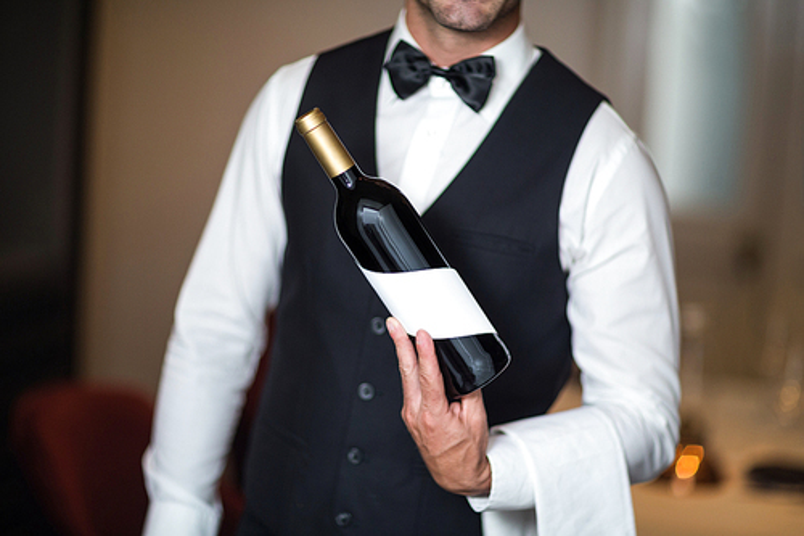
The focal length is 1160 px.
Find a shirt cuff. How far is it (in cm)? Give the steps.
Location: (507, 475)
Endpoints: (505, 509), (507, 435)
Apparent size = √((507 - 505)² + (509 - 435)²) = 74 px
Physical size ≈ 7.3 cm
Distance = focal length · physical size / apparent size = 1160 · 7.3 / 74 = 114.4 cm
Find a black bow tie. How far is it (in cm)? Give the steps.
Location: (459, 74)
Endpoints: (386, 66), (491, 82)
Apparent size = √((491 - 386)² + (82 - 66)²) = 106 px
Physical size ≈ 11.5 cm
Distance = focal length · physical size / apparent size = 1160 · 11.5 / 106 = 125.8 cm
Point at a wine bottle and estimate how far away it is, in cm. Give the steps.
Location: (406, 266)
Endpoints: (303, 118), (486, 382)
Apparent size = √((486 - 303)² + (382 - 118)²) = 321 px
Physical size ≈ 29.5 cm
Distance = focal length · physical size / apparent size = 1160 · 29.5 / 321 = 106.6 cm
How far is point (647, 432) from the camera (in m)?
1.205
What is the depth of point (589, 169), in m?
1.231
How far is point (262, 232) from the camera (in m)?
1.338
